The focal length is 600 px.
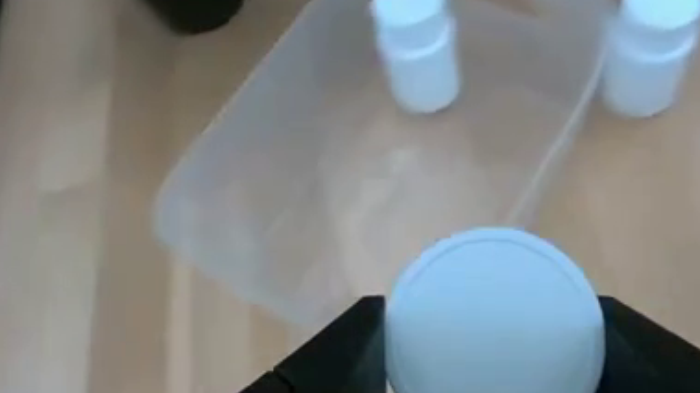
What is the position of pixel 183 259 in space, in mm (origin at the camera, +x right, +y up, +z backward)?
(-92, -36, -346)

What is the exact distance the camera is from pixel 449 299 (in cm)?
9.2

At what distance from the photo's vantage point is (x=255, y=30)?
414mm

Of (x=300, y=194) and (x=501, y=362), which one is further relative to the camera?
(x=300, y=194)

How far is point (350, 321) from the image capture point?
3.63 inches

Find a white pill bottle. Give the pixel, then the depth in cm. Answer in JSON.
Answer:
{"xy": [497, 342], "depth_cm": 8.9}

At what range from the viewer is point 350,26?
0.393m

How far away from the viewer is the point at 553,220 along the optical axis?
302mm

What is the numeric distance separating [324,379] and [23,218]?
0.371m

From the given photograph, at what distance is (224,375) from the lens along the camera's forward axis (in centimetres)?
30.9

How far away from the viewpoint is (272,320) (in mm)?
316

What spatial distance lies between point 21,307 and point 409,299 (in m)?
0.331

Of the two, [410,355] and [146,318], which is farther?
[146,318]

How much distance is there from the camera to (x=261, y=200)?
35.1cm

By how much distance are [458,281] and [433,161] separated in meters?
0.246

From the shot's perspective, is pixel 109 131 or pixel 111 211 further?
pixel 109 131

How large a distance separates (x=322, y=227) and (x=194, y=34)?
7.07 inches

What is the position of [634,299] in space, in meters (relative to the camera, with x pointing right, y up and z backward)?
(0.137, -0.050, -0.273)
